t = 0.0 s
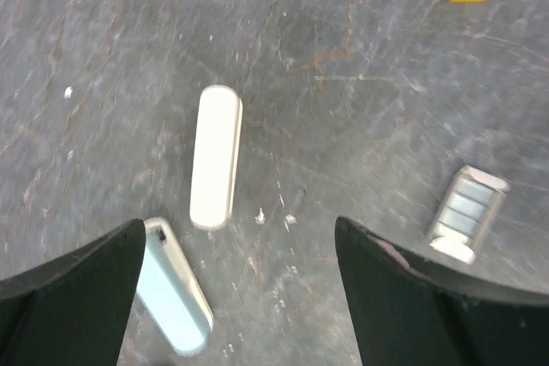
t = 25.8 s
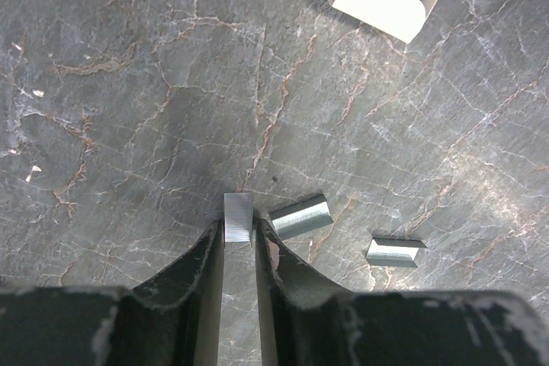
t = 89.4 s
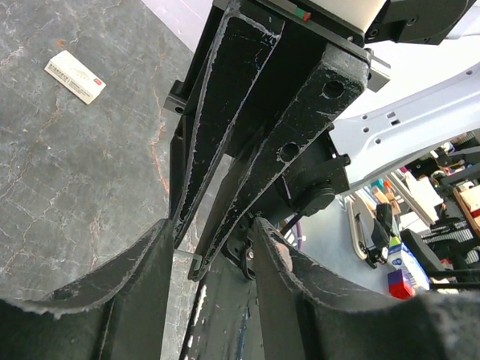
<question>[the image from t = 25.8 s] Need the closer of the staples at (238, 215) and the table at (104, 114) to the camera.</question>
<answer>The table.</answer>
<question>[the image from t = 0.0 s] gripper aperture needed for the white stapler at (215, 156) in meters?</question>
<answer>About 0.032 m.</answer>
